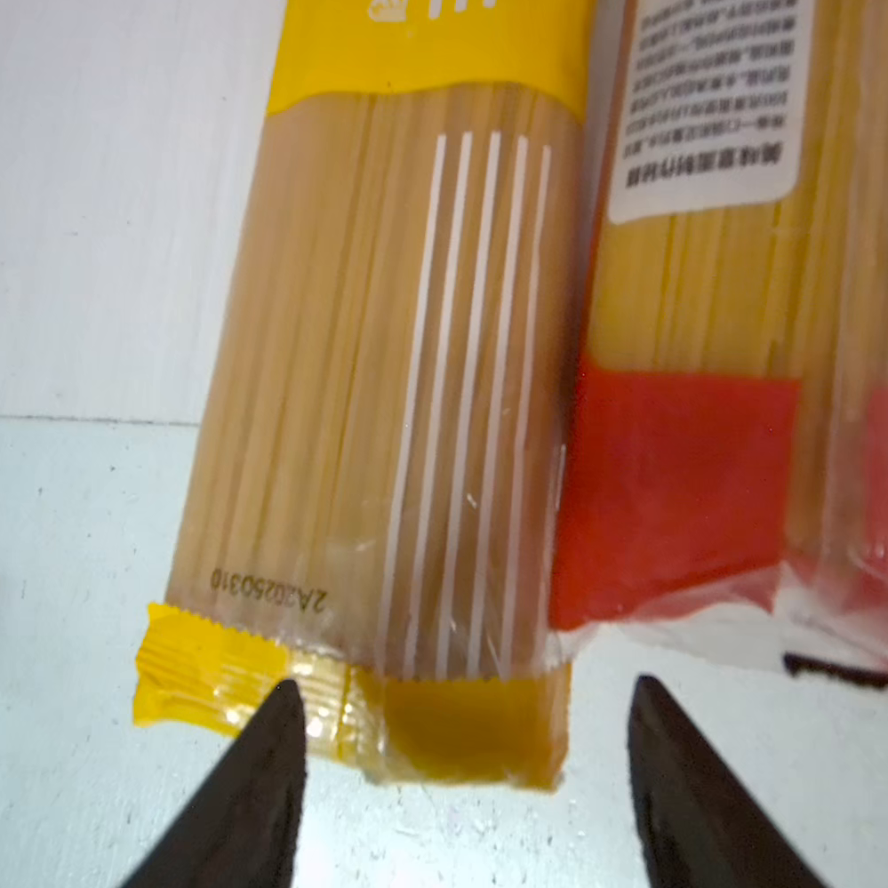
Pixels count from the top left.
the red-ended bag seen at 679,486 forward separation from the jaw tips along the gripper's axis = 0.017 m
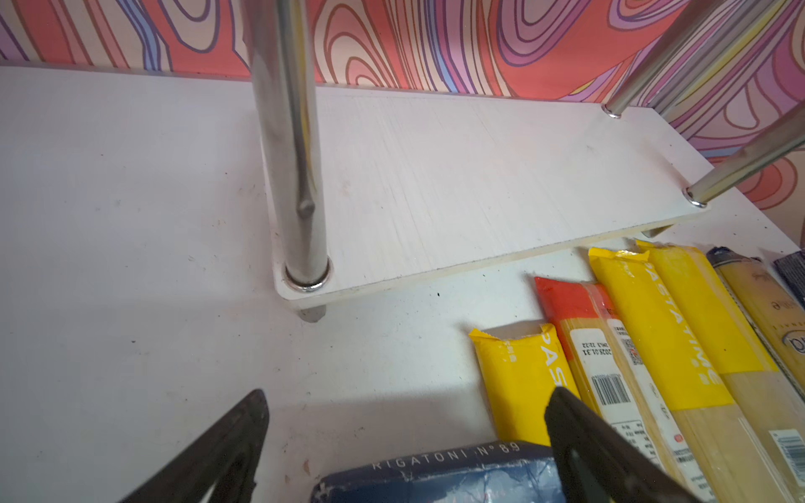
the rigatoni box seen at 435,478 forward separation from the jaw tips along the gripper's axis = 0.015 m
